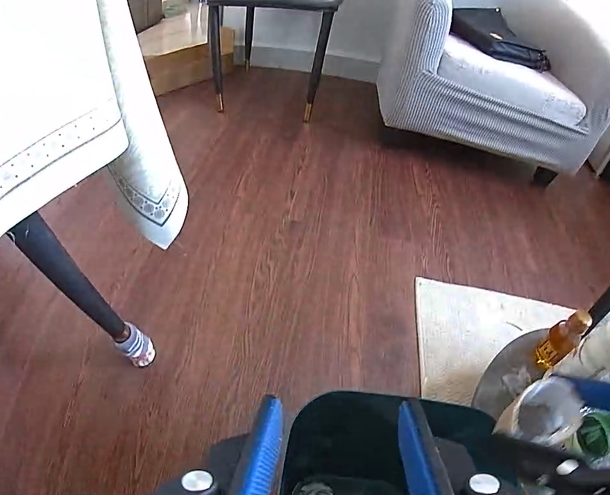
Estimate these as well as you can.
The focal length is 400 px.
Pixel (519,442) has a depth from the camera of 14.0 centimeters.
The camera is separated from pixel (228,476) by 8.0 centimeters.
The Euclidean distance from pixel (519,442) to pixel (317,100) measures 138.9 centimeters.
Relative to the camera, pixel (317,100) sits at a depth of 137.9 centimeters.
